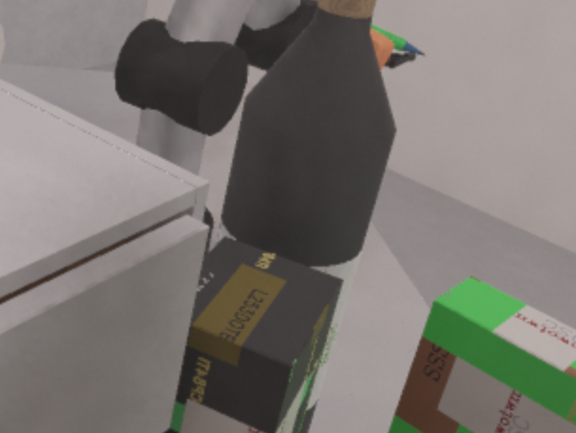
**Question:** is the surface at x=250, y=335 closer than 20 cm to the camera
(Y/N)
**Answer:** N.

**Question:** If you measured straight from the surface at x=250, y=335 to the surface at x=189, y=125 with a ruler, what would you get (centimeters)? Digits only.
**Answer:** 32.3

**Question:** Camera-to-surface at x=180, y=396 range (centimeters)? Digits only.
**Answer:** 44.3

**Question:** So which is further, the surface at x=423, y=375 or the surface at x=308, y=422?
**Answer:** surface at x=308, y=422

